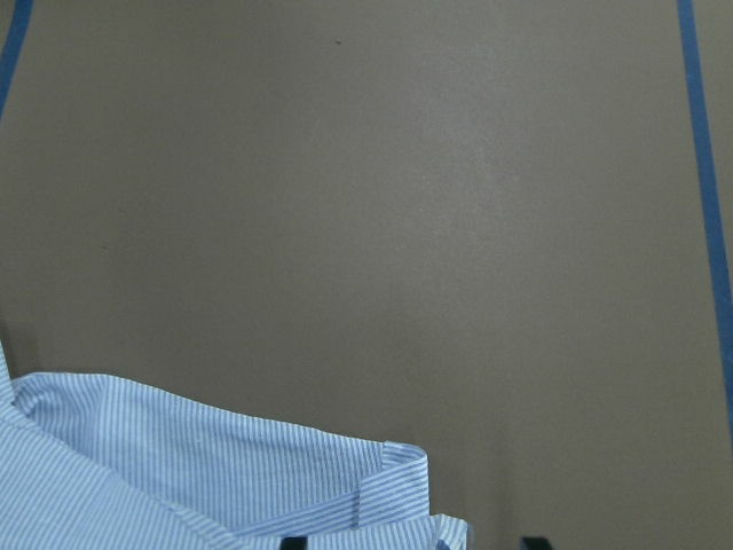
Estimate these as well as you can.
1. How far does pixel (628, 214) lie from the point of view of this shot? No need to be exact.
29 centimeters.
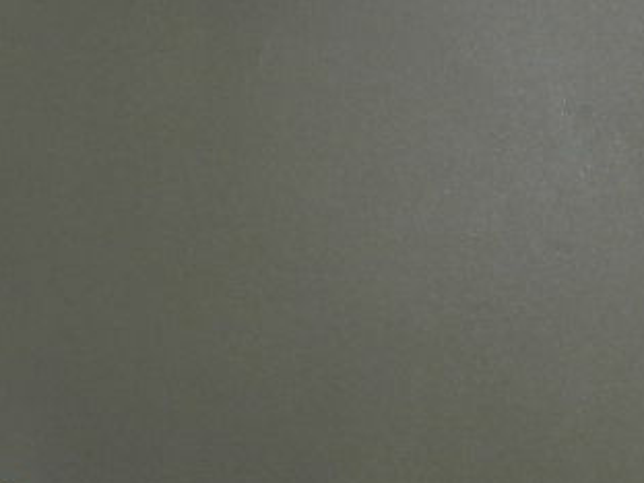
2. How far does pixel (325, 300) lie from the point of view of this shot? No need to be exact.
28 centimeters.
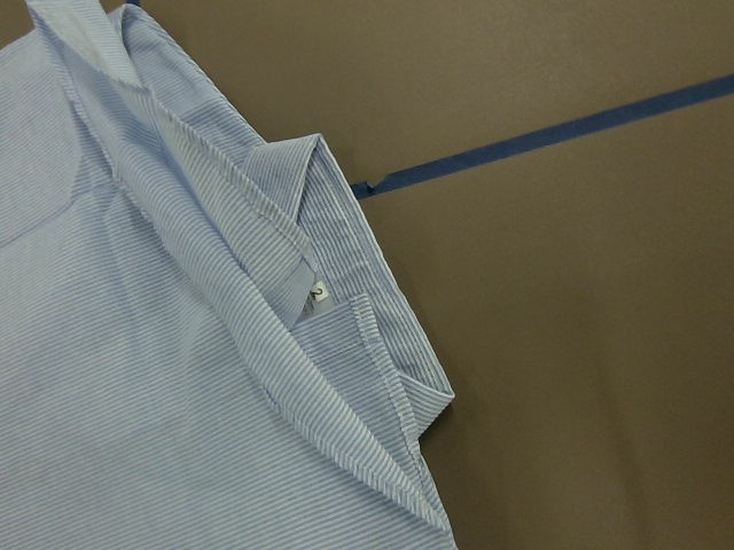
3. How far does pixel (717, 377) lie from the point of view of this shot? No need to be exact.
25 centimeters.
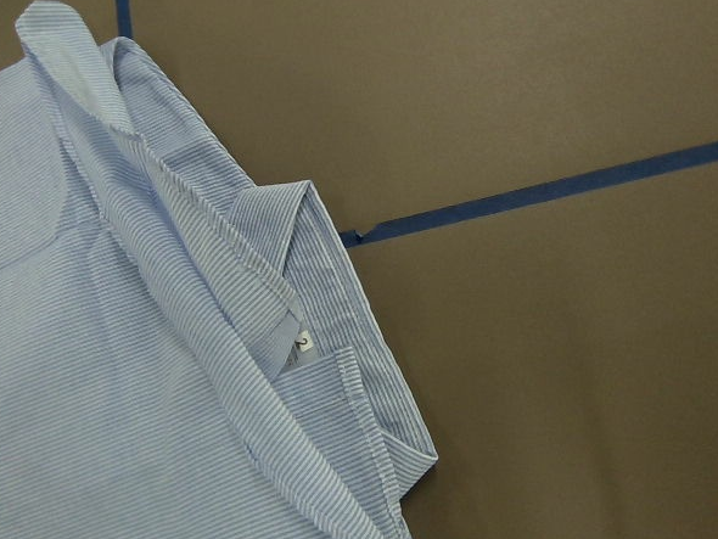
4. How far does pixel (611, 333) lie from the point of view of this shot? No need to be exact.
28 centimeters.
